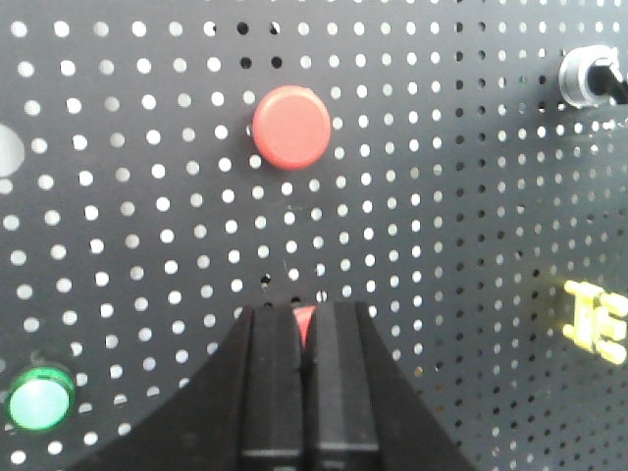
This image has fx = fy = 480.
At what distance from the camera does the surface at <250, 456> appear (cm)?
7.0 cm
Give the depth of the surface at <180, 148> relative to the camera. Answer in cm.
23.6 cm
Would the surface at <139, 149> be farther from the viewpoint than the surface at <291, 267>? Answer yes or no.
No
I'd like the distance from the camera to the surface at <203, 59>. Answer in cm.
23.3 cm
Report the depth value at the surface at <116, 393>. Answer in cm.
24.8 cm
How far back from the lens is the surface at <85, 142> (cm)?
22.2 cm
